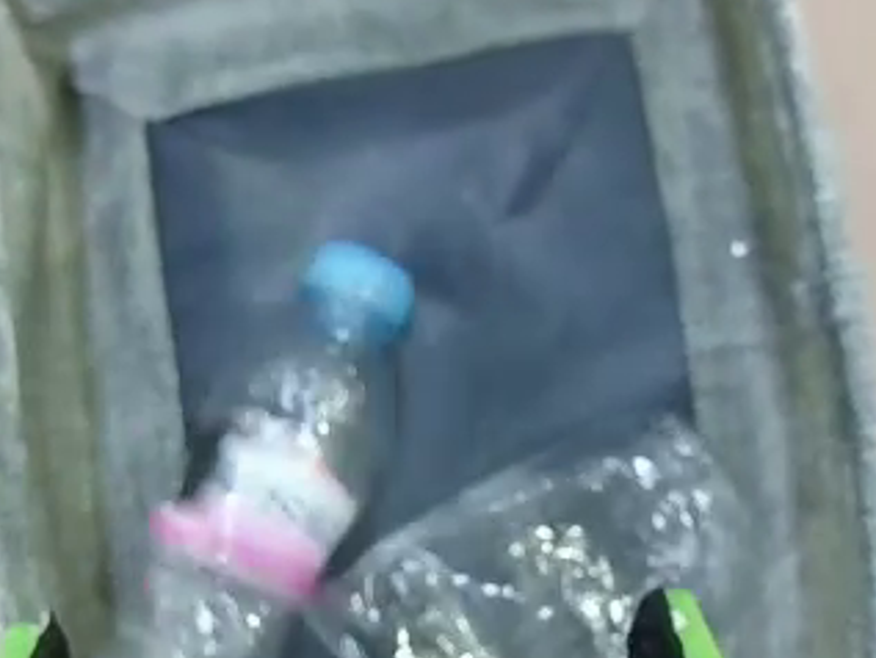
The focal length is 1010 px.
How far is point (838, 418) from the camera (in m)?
0.22
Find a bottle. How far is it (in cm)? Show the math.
Location: (244, 546)
Edges: (188, 494), (324, 560)
Size in pixels = √((324 - 188)² + (560 - 494)²) = 151 px
Actual size ≈ 4.2 cm
Depth = focal length · actual size / size in pixels = 1010 · 4.2 / 151 = 28.1 cm
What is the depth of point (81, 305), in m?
0.33
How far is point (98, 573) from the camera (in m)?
0.32
